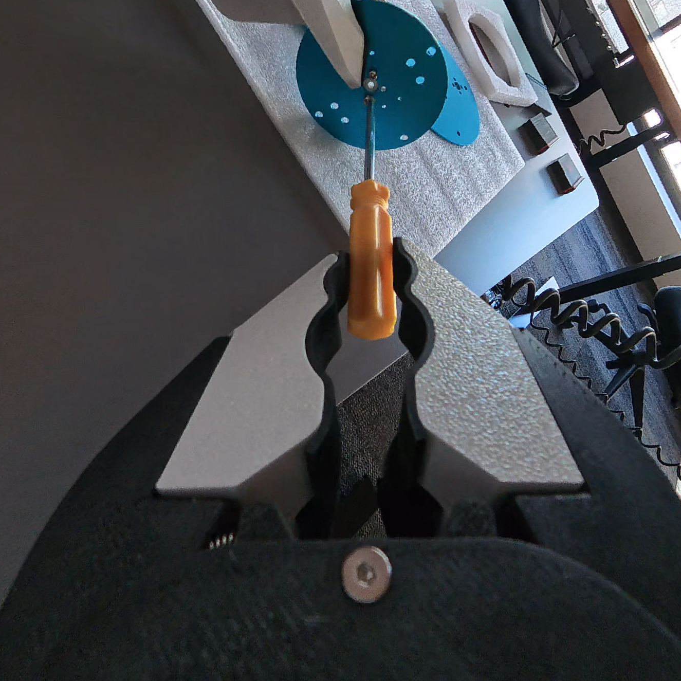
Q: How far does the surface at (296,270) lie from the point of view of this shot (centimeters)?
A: 20.2 cm
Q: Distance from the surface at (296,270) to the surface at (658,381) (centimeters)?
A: 302.9 cm
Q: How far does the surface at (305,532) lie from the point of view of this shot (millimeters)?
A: 175 mm
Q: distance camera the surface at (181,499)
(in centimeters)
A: 6.9 cm
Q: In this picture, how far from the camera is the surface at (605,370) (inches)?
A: 78.7 in
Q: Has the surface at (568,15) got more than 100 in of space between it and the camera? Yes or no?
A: no
